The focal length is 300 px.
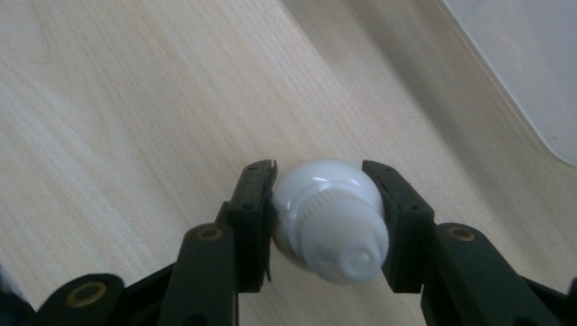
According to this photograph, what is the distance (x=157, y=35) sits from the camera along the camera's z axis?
0.412ft

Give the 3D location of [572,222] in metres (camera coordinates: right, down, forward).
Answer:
(0.124, 0.026, 0.130)

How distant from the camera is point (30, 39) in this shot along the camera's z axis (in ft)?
0.410

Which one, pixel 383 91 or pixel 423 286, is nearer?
pixel 423 286

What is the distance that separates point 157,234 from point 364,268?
94 millimetres

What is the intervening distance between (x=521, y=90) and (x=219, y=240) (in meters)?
0.140

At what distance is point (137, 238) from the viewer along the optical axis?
0.413 feet

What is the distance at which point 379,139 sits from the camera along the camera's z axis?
0.418 feet

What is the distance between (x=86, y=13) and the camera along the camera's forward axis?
125mm

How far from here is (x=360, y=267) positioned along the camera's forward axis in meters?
0.067

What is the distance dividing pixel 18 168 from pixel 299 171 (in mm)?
123

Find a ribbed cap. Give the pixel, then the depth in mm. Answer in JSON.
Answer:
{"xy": [329, 223], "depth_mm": 72}

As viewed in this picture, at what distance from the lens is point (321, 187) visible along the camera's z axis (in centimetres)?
7.9

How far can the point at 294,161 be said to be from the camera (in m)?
0.127

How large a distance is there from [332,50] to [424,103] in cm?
4.6

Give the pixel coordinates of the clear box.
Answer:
(528, 59)

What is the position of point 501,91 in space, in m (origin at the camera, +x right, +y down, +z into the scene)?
(0.092, -0.031, 0.129)

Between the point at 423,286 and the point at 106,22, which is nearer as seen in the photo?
the point at 423,286
